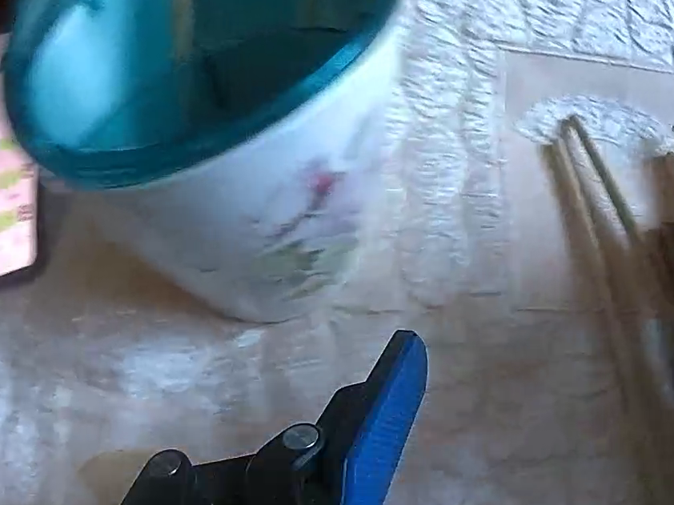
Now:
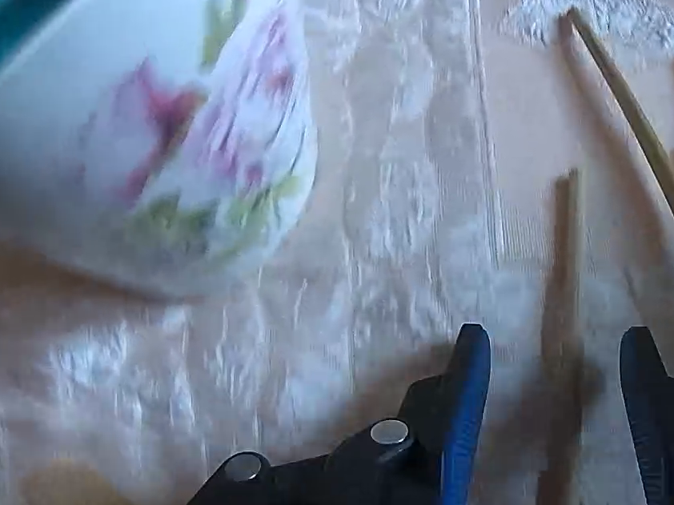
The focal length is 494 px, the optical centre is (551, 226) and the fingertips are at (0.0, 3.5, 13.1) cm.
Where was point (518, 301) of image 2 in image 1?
[528, 340]
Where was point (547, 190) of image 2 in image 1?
[552, 256]
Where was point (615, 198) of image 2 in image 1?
[602, 264]
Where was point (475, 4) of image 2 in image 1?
[499, 107]
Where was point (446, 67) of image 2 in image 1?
[475, 157]
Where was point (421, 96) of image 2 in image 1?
[456, 179]
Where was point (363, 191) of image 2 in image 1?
[411, 250]
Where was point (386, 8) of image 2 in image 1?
[429, 105]
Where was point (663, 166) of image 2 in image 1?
[637, 241]
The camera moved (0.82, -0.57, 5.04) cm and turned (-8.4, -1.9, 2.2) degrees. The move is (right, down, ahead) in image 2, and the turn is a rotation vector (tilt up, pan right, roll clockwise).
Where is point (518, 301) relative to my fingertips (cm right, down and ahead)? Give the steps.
In image 1: (528, 340)
Lens distortion: small
Without the rotation = (528, 340) rotated by (8.4, 1.9, -2.2) degrees = (548, 266)
Parallax in y = 266 − 301 = -35 px
Pixels from centre = 266 − 226 = 40 px
Depth = (focal length × move down − pixels from centre × move ahead) / parallax = (494 × (-0.57) − 40 × 5.04) / (-35) = (-281.58 − 201.6) / (-35) = -483.18 / (-35) = 13.8 cm
Right of the camera = (x − centre x) × depth / focal length = (518 − 551) × 13.8 / 494 = -0.9 cm
Down from the camera = (y − centre y) × depth / focal length = (301 − 226) × 13.8 / 494 = 2.1 cm
From the fingertips = (right, down, depth) − fingertips = (-0.9, 2.1, 13.8) − (0.0, 3.5, 13.1) = (-0.9, -1.4, 0.7) cm
Between the fingers? maybe
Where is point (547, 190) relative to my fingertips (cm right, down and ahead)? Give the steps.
In image 1: (552, 256)
Lens distortion: small
Without the rotation = (552, 256) rotated by (8.4, 1.9, -2.2) degrees = (568, 183)
Parallax in x = 568 − 547 = 21 px
Pixels from centre = 568 − 551 = 17 px
Depth = (focal length × move right − pixels from centre × move ahead) / parallax = (494 × 0.82 − 17 × 5.04) / 21 = (405.08 − 85.68) / 21 = 319.4 / 21 = 15.2 cm
Right of the camera = (x − centre x) × depth / focal length = (547 − 551) × 15.2 / 494 = -0.1 cm
Down from the camera = (y − centre y) × depth / focal length = (190 − 226) × 15.2 / 494 = -1.1 cm
From the fingertips = (right, down, depth) − fingertips = (-0.1, -1.1, 15.2) − (0.0, 3.5, 13.1) = (-0.1, -4.6, 2.1) cm
Between the fingers? no
